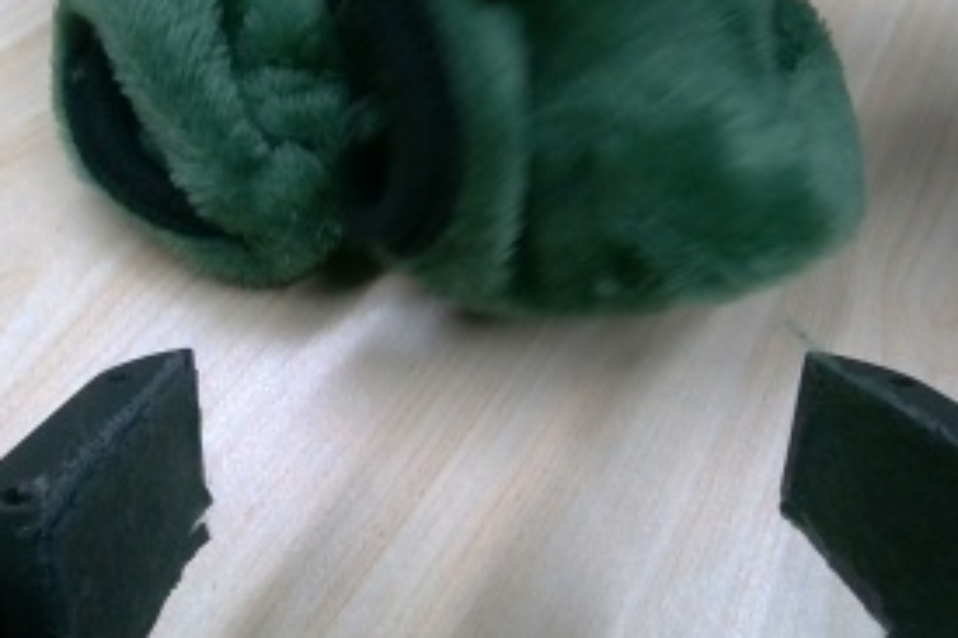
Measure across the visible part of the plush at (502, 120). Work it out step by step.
Physical span: about 14.2 cm
Opposite edges: (60, 120), (851, 120)
Span in the image = 851 - 60 = 791 px
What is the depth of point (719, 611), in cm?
13.2
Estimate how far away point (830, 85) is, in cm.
13.0
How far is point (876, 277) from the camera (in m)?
0.176
